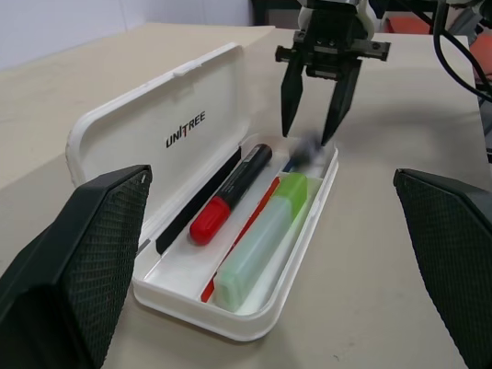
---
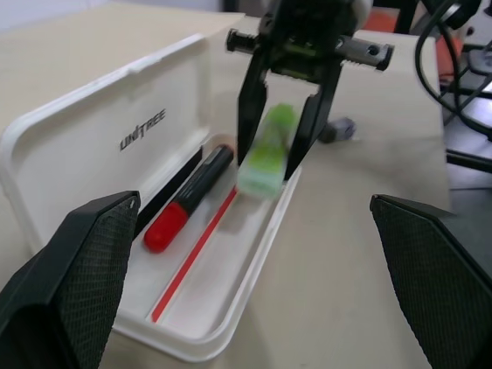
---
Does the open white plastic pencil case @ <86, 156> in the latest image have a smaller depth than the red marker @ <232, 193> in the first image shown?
yes
